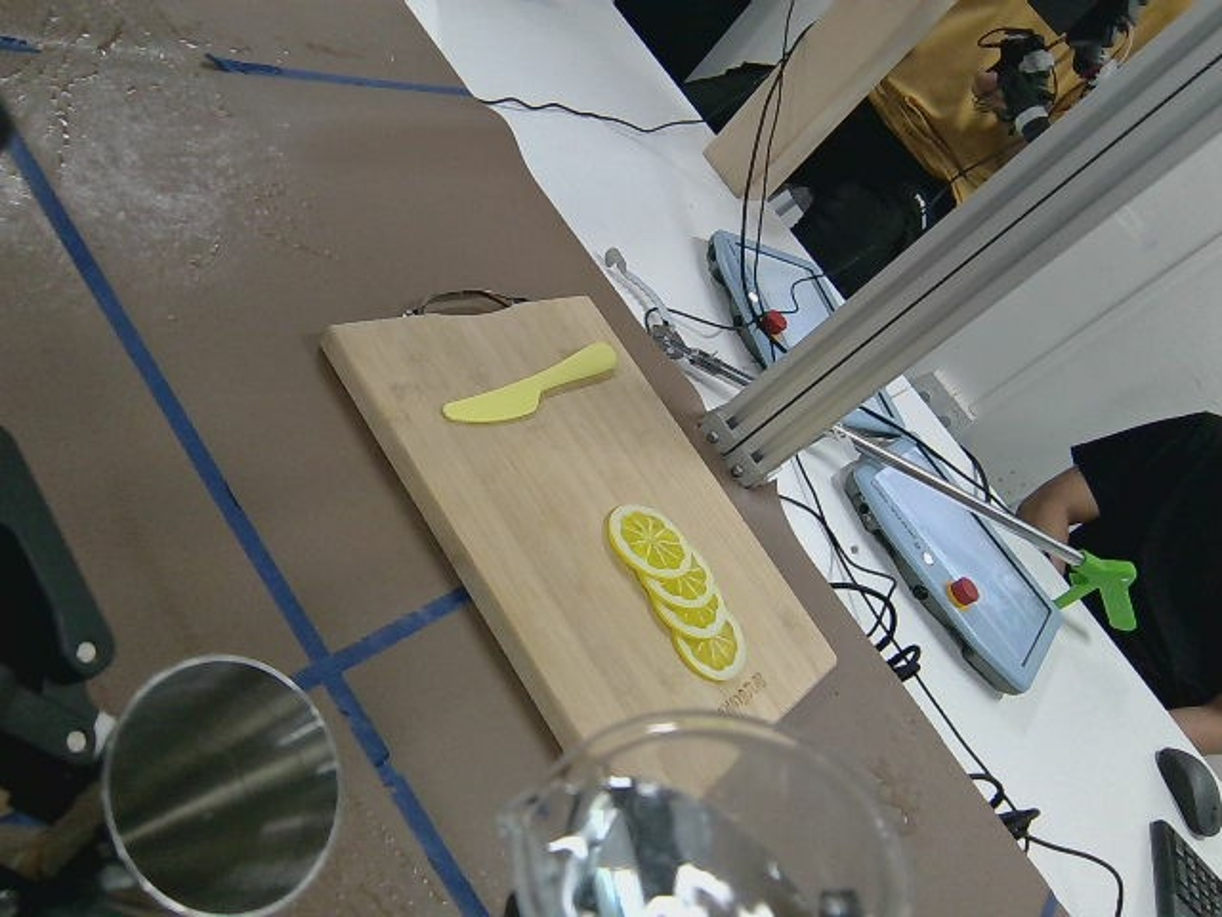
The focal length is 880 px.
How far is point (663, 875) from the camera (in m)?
0.206
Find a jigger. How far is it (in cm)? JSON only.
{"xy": [222, 776], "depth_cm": 19.2}
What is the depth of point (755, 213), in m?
1.310
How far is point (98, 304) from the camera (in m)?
0.438
